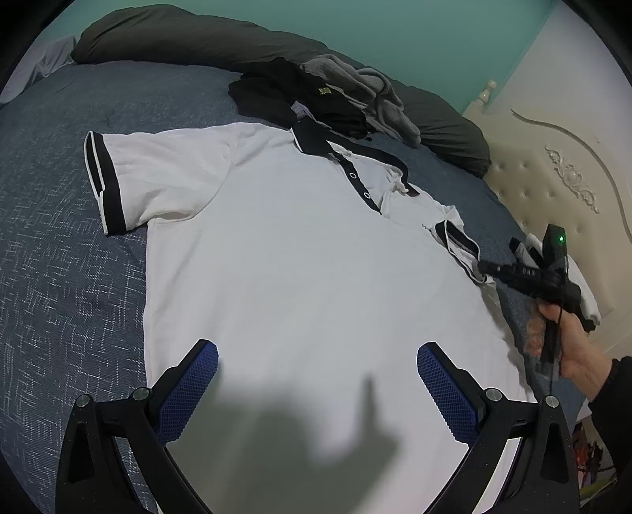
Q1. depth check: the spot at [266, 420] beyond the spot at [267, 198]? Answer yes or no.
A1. No.

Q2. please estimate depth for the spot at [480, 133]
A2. 33.4 inches.

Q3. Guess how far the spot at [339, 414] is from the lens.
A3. 5.5 inches.

